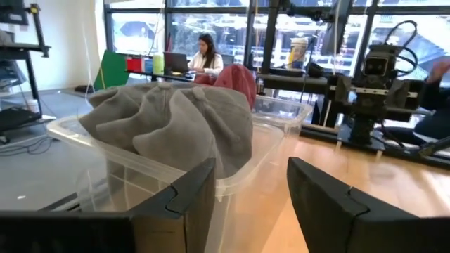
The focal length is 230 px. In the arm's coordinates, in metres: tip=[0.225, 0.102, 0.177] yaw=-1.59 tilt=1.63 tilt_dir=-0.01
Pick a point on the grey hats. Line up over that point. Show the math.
Grey hats: pixel (169, 126)
Going straight down, the gripper lands: below the image
Error right in the image ≈ -0.058 m
Error up in the image ≈ 0.081 m
Image right, in the arm's axes = (cos(yaw), sin(yaw)) = (cos(-1.59), sin(-1.59)) = (-0.019, -1.000)
Image up, in the arm's axes = (-sin(yaw), cos(yaw)) = (1.000, -0.019)
Move = error right * image right + error up * image up = -0.058 * (-0.019, -1.000) + 0.081 * (1.000, -0.019) = (0.082, 0.056) m
Target = tip + move = (0.225, 0.102) + (0.082, 0.056) = (0.307, 0.158) m
Distance to move = sqrt(0.082^2 + 0.056^2) = 0.099 m
Lined up already (within 0.02 m)? 0.099 >= 0.02, so no
